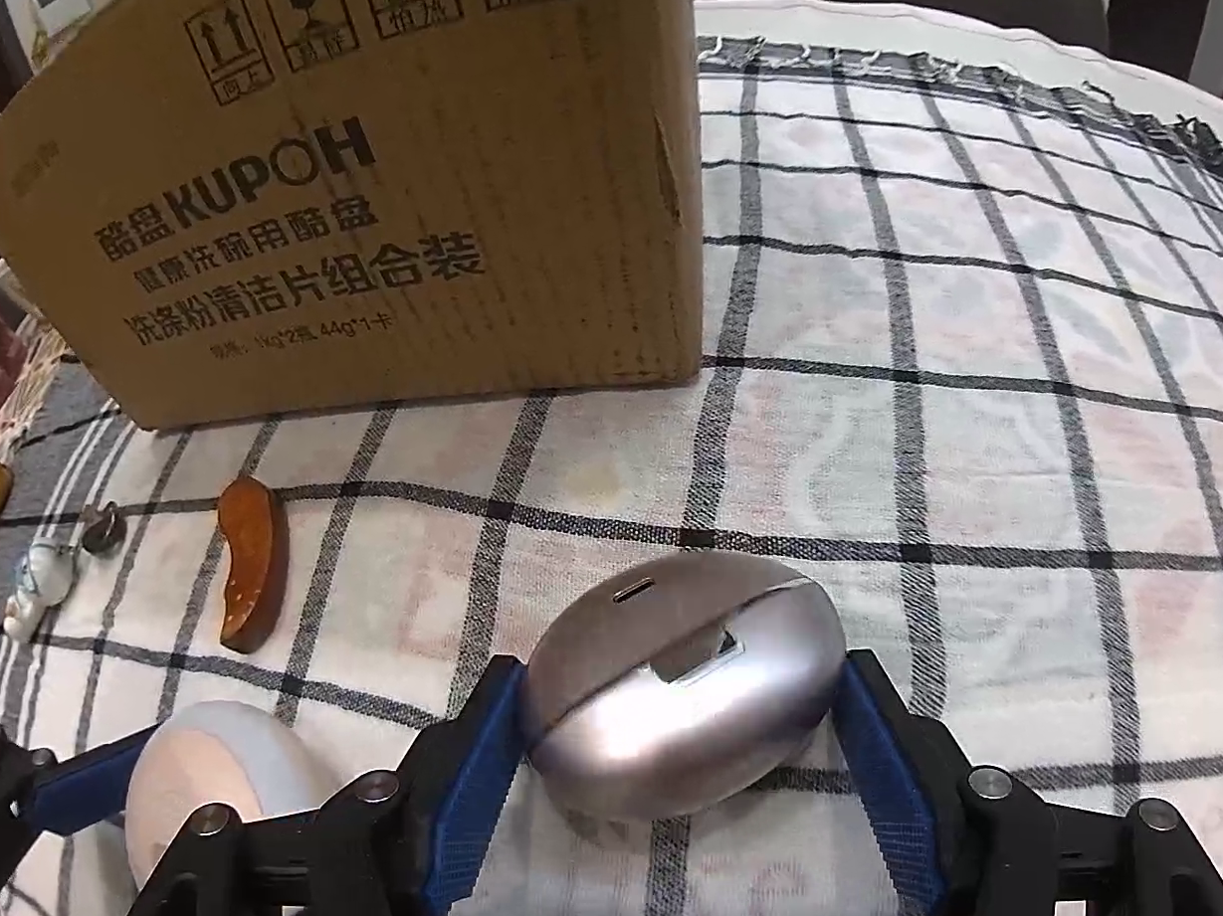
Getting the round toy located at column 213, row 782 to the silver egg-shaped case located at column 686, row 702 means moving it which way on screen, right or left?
right
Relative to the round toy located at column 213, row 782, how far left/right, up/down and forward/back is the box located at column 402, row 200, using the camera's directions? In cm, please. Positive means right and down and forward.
3.8, -12.3, 2.0
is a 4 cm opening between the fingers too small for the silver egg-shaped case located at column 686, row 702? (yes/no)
Yes.
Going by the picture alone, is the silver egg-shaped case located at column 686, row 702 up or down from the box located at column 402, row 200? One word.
down
